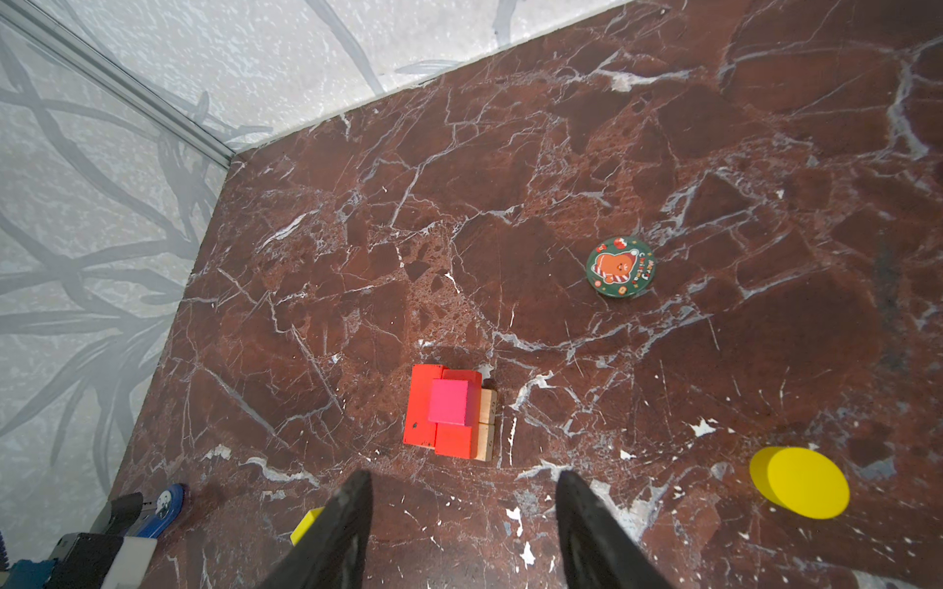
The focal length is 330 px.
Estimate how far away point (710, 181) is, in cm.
25.9
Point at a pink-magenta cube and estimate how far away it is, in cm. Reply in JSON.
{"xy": [450, 408], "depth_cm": 24.4}
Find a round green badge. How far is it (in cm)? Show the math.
Pixel: (620, 264)
Opposite edges: (620, 236), (620, 297)
Apparent span = 297 - 236 = 61 px
Actual span ~ 4.8 cm
Depth = focal length * actual span / apparent span = 330 * 4.8 / 61 = 26.0 cm
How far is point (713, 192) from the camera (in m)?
0.256
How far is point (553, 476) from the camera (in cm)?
24.1
